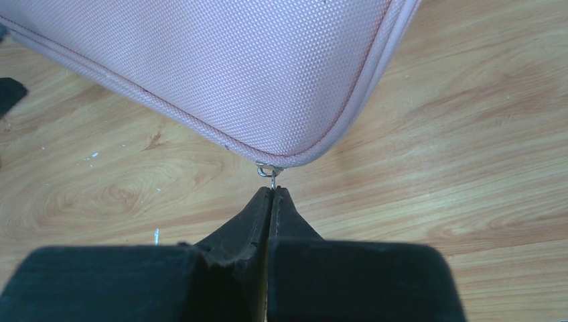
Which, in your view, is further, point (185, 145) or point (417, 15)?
point (185, 145)

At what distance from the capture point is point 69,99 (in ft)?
0.92

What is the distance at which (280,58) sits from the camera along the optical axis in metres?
0.12

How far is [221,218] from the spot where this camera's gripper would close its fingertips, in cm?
12.0

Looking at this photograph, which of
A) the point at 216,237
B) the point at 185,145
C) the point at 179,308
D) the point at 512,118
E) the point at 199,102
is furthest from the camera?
the point at 185,145

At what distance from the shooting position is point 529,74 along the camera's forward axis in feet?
0.58

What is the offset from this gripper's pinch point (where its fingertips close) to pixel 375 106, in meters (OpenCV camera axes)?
(0.073, -0.055, 0.054)

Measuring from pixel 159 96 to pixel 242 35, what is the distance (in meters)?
0.05

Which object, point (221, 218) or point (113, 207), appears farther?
point (113, 207)

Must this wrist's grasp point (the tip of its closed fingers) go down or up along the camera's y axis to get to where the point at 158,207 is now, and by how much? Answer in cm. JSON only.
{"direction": "down", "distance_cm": 2.8}

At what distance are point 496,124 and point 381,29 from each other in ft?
0.42

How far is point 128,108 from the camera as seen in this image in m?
0.26

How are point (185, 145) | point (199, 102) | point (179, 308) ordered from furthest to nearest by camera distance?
point (185, 145) > point (199, 102) > point (179, 308)

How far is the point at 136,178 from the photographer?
27.4cm

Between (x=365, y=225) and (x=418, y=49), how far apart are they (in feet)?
0.43

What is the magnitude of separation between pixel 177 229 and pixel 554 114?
0.30 m

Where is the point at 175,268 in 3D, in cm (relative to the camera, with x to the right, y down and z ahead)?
(-1.2, 1.2, 3.3)

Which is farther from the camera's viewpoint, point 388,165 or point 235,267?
point 388,165

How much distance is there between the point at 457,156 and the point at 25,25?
0.902 feet

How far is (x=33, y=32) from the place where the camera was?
0.16 meters

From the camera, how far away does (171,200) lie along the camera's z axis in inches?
10.49

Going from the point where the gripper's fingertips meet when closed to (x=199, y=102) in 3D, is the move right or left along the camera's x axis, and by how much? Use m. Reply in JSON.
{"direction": "left", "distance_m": 0.032}

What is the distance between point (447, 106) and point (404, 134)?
0.03 m

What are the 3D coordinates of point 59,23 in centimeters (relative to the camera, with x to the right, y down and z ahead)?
(-11.6, -7.1, 14.9)

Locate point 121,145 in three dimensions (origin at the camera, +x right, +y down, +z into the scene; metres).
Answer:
(-0.152, -0.013, 0.272)

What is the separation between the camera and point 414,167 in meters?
0.20

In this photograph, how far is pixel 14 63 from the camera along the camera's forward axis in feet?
0.96
